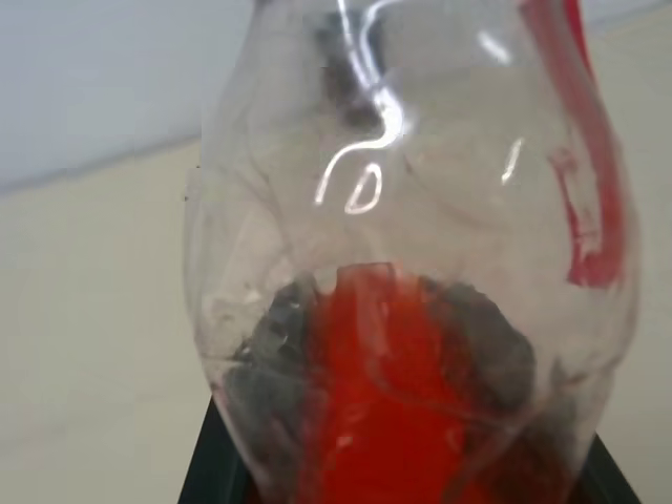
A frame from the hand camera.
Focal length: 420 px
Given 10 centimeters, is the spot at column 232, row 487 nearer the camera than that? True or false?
True
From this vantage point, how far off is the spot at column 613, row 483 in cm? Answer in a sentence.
The distance between the lens and the spot at column 613, row 483 is 6.5 centimeters.
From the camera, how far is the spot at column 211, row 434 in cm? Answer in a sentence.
The camera is separated from the spot at column 211, row 434 by 6.6 centimeters.
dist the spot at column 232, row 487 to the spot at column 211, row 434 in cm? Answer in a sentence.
The spot at column 211, row 434 lies at a distance from the spot at column 232, row 487 of about 1.0 centimeters.
